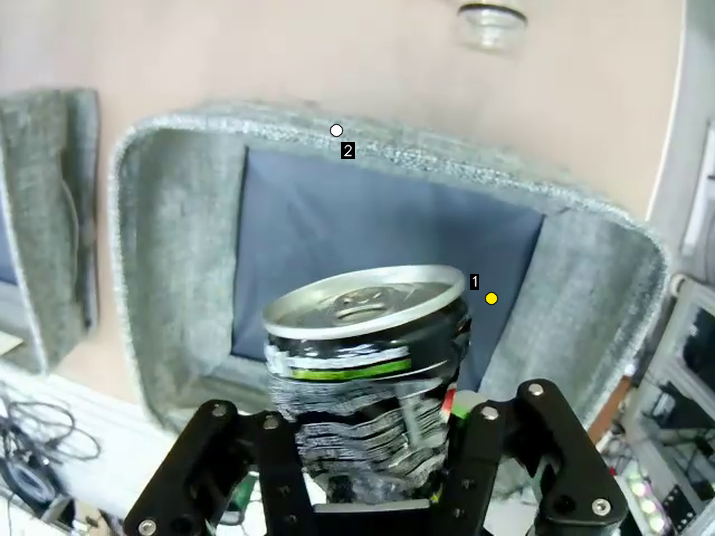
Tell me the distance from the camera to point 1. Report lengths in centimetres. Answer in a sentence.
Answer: I'd estimate 28.5 cm.
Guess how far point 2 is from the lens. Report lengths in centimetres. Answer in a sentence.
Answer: The camera is 16.8 cm from point 2.
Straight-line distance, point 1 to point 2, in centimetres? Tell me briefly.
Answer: Roughly 17.6 cm.
